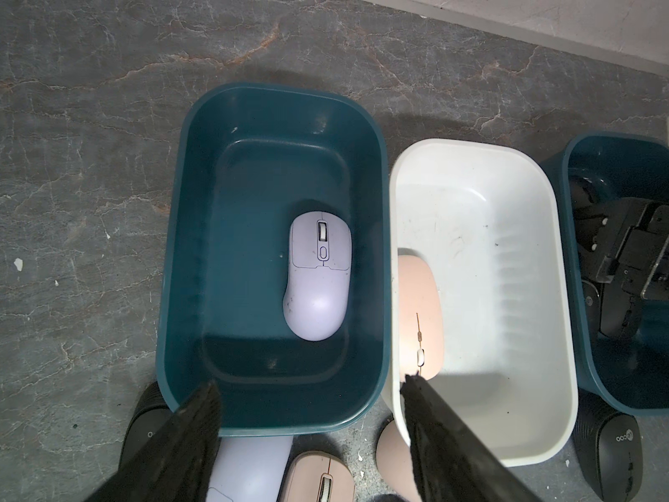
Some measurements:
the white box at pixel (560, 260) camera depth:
26.1 centimeters.
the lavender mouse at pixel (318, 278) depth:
23.9 centimeters.
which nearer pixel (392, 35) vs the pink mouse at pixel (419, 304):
The pink mouse at pixel (419, 304).
